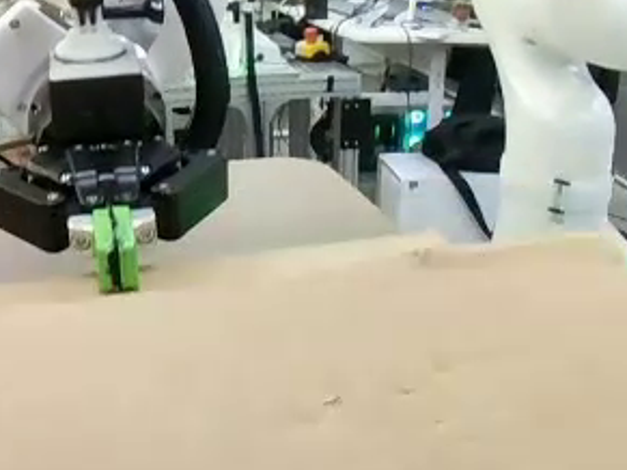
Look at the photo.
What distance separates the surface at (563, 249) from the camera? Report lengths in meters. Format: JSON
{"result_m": 0.284}

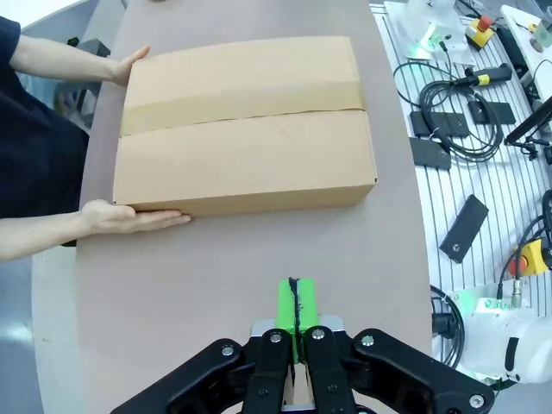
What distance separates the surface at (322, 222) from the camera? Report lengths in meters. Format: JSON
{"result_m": 0.469}

